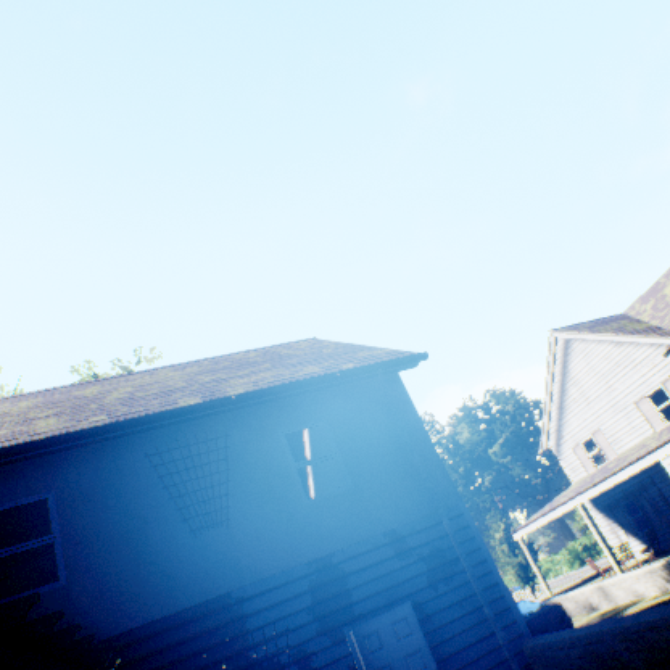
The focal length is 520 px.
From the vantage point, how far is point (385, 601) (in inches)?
346

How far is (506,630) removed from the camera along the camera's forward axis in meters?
8.86

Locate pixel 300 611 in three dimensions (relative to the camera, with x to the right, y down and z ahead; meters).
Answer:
(-0.57, 4.68, 8.44)

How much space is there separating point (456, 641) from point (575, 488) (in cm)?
1669

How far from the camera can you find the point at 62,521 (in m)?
8.62

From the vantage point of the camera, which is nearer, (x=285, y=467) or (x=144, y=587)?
(x=144, y=587)

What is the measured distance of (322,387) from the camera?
1107 centimetres

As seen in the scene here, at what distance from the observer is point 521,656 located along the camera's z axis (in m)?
8.64

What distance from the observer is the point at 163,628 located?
313 inches

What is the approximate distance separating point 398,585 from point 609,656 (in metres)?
3.49

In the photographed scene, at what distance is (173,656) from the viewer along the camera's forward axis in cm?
775

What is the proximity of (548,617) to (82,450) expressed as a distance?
13234 mm

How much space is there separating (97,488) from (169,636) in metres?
2.79

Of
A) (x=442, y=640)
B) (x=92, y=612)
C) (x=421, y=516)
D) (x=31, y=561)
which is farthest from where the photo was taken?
(x=31, y=561)

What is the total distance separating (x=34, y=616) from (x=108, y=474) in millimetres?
2340

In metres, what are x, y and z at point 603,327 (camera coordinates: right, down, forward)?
(13.21, -0.28, 24.62)

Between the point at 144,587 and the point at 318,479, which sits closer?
the point at 144,587

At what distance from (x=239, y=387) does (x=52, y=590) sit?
15.7 ft

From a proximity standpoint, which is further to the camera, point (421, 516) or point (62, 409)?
point (62, 409)

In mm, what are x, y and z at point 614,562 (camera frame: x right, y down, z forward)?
(11018, 9010, 19074)

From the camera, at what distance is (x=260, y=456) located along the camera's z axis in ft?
32.7

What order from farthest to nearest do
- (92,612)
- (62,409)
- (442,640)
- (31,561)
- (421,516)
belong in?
1. (31,561)
2. (62,409)
3. (421,516)
4. (442,640)
5. (92,612)

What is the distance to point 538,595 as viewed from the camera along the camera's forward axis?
1969 inches
